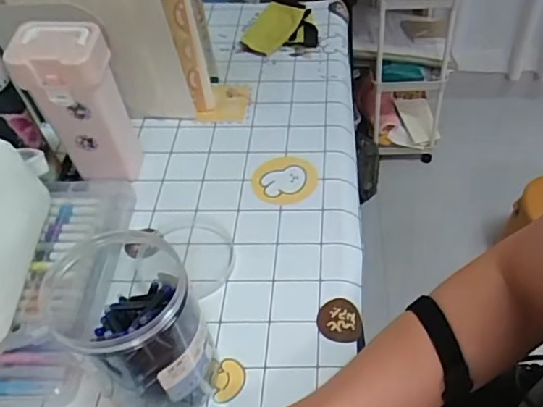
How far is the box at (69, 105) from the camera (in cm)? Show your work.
Endpoints: (43, 21), (102, 180)
True size ≈ 18.7 cm
Apparent size = √((102 − 43)² + (180 − 21)²) = 170 px
Focal length ≈ 530 px
Depth = focal length × true size / apparent size = 530 × 18.7 / 170 = 58.3 cm
